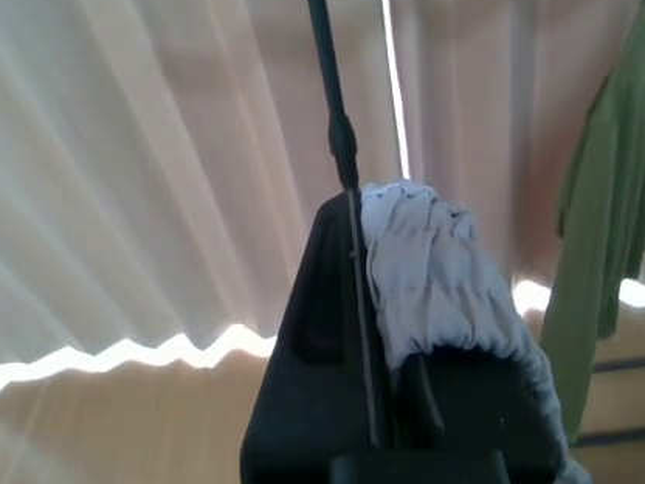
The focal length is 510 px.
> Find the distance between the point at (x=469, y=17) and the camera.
approximately 81.1 cm
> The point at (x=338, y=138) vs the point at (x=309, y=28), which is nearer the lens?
the point at (x=338, y=138)
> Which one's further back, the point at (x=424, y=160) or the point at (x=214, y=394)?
the point at (x=214, y=394)
